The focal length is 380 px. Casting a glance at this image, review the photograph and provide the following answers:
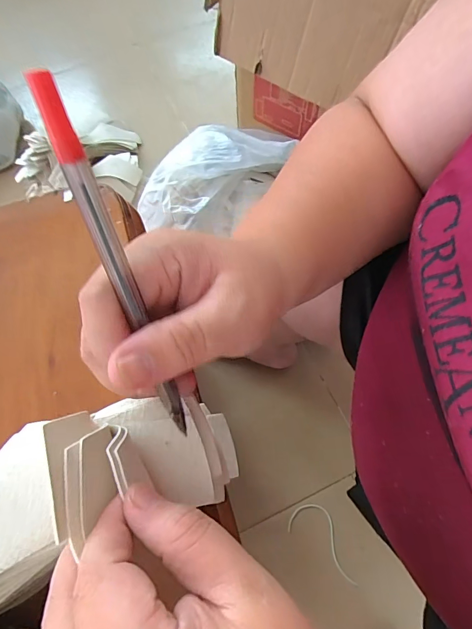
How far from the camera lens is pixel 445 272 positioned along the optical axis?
19.6cm

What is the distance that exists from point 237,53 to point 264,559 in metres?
0.806

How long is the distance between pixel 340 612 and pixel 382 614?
6.2cm

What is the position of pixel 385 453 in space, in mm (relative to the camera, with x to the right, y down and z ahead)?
(99, 92, 251)

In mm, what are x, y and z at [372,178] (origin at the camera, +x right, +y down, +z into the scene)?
(87, -87, 244)

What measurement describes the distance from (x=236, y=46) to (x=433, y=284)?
1.863ft

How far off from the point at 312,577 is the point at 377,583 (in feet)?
0.330

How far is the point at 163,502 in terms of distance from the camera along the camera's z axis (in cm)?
15.3

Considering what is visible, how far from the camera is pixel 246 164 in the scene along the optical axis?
63.9cm

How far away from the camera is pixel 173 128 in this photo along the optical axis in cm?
97.7

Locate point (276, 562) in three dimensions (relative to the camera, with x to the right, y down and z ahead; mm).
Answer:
(66, 399, 614)

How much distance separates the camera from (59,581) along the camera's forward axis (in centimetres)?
13.8

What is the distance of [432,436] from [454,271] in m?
0.098

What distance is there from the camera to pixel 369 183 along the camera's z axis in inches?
9.60

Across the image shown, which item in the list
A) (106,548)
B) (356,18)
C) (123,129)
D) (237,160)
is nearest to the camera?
(106,548)

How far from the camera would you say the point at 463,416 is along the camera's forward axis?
6.83 inches

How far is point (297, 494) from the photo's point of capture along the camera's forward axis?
649 millimetres

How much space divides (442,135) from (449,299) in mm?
103

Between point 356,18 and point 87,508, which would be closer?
point 87,508

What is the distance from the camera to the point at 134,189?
814 mm

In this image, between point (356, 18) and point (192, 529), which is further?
point (356, 18)

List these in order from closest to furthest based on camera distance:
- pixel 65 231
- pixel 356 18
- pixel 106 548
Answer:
pixel 106 548 < pixel 65 231 < pixel 356 18

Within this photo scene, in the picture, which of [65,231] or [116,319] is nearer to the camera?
[116,319]
